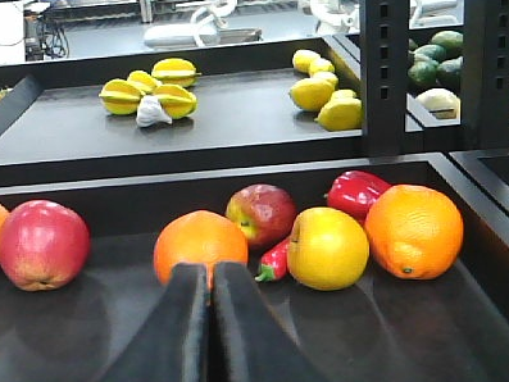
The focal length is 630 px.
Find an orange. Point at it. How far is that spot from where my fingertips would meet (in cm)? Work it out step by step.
Where the fingertips would meet: pixel (210, 305), depth ≈ 12.0 cm
Orange: pixel (413, 224), depth ≈ 61.7 cm
Ahead = object depth − fingertip depth = 61.7 − 12.0 = 49.7 cm
Right of the fingertips ≈ 19.6 cm
Down from the fingertips ≈ 4.5 cm
Distance = √(ahead² + right² + down²) = √(49.7² + 19.6² + 4.5²) = 53.6 cm
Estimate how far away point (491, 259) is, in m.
0.608
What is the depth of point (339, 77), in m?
1.325
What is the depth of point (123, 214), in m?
0.797
